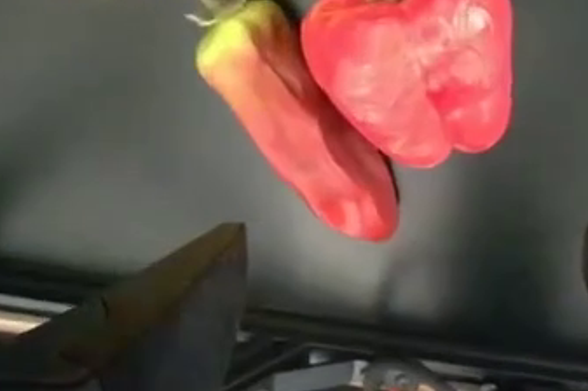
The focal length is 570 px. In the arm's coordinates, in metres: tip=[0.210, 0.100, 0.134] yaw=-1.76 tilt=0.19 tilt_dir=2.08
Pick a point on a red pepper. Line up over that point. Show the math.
Red pepper: at (407, 23)
Spot straight below the gripper: (446, 98)
Offset right in the image ≈ -0.014 m
Offset up in the image ≈ 0.024 m
Image right, in the arm's axes = (cos(yaw), sin(yaw)) = (cos(-1.76), sin(-1.76)) = (-0.188, -0.982)
Image up, in the arm's axes = (-sin(yaw), cos(yaw)) = (0.982, -0.188)
Move = offset right × image right + offset up × image up = -0.014 × (-0.188, -0.982) + 0.024 × (0.982, -0.188) = (0.026, 0.009) m
New position = tip + move = (0.210, 0.100) + (0.026, 0.009) = (0.236, 0.109) m
Length of the move = √(0.026² + 0.009²) = 0.028 m
Lined up before the move (within 0.02 m)? 0.028 ≥ 0.02, so no
